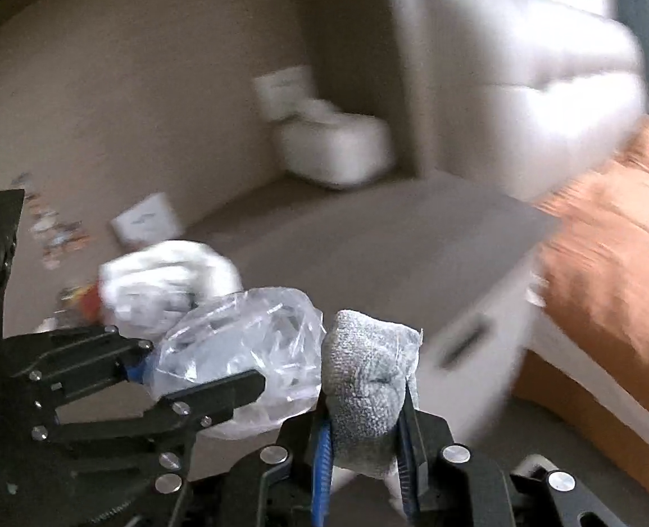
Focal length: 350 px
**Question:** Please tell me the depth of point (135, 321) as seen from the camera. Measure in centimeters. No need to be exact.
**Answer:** Estimated at 33 cm.

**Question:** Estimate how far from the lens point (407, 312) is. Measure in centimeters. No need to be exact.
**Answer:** Point (407, 312) sits about 29 cm away.

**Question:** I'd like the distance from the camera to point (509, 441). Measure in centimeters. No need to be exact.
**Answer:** The depth is 81 cm.

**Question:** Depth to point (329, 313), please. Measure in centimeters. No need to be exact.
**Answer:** Depth: 31 cm.

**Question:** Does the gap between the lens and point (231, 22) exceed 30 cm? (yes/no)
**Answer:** yes

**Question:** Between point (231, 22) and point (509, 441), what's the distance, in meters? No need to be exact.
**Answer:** ~1.20 m

